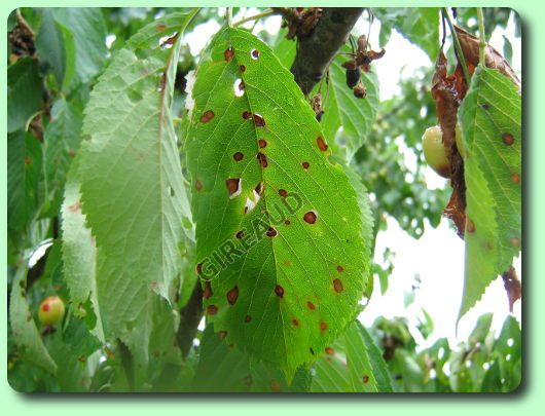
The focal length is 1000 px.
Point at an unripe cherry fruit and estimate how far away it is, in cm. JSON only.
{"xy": [436, 151], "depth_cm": 30.2}
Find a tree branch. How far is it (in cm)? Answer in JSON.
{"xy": [323, 45], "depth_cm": 32.3}
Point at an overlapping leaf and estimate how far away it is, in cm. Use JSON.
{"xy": [135, 183], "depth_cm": 29.3}
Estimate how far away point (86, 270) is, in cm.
34.1
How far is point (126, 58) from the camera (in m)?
0.315
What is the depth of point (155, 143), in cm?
30.2
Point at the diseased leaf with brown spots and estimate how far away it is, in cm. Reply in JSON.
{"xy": [269, 210], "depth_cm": 28.3}
